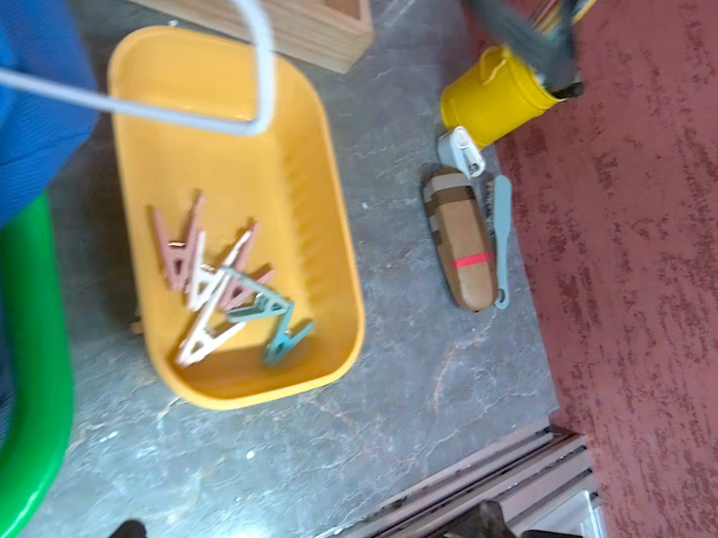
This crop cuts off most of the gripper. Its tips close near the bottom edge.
gripper approach offset of the yellow tray at (299, 101) (mm): 319
the brown case at (463, 245) approach-axis distance ahead of gripper (mm): 376
planar end effector move to the yellow tray at (299, 101) (mm): 8 left and 75 up
end effector lateral offset to the brown case at (463, 245) (mm): 173 right
